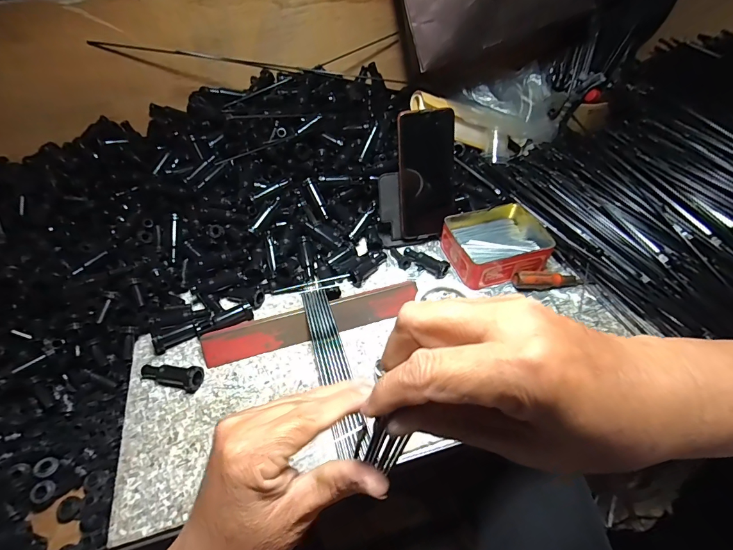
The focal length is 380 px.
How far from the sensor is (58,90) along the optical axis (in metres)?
0.594

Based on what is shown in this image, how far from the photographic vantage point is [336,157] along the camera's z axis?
57.1cm

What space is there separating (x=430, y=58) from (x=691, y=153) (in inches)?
15.35

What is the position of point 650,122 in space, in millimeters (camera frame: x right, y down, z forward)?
(413, -222, 553)

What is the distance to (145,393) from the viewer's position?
41.2 cm

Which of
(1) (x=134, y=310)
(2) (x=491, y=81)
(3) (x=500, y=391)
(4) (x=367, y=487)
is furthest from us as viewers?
(2) (x=491, y=81)

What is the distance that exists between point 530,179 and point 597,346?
48.4 centimetres

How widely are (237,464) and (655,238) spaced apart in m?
0.552

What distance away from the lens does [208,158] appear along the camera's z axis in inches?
22.10

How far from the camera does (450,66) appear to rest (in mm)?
611

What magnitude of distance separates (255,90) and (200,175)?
18.7 cm

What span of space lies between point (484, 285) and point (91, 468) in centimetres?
47.5

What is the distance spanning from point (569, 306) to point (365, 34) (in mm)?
557

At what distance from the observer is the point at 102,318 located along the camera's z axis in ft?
1.408

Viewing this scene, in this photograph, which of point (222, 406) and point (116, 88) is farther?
point (116, 88)

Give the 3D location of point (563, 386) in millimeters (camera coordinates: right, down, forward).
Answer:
(68, 39, 131)

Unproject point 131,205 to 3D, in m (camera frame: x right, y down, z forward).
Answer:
(-0.364, -0.107, 0.587)

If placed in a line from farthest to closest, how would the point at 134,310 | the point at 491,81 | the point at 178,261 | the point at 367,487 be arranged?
the point at 491,81 > the point at 178,261 > the point at 134,310 > the point at 367,487

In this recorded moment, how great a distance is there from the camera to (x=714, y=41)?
57.6cm

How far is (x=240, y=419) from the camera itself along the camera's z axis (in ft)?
0.683

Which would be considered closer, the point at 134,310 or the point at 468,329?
the point at 468,329

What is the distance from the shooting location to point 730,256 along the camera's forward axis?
1.485ft
